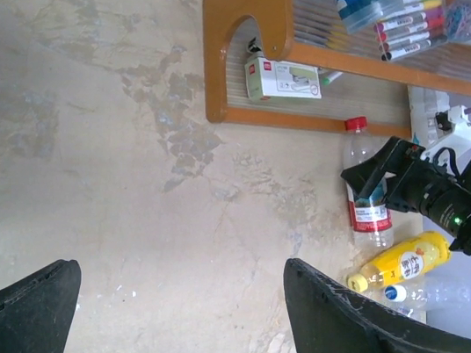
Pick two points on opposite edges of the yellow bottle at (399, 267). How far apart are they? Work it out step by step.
Actual span: about 6.0 cm
Endpoints: (390, 248), (405, 280)
Apparent span = sqrt((405 - 390)^2 + (280 - 248)^2) = 35 px
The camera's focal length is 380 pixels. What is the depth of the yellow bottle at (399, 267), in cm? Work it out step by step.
Distance = focal length * actual span / apparent span = 380 * 6.0 / 35 = 65.1 cm
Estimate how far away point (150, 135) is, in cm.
50.4
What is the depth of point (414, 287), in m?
0.695
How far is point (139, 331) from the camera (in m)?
0.492
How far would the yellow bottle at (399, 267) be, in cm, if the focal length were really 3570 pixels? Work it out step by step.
Distance = focal length * actual span / apparent span = 3570 * 6.0 / 35 = 612.0 cm
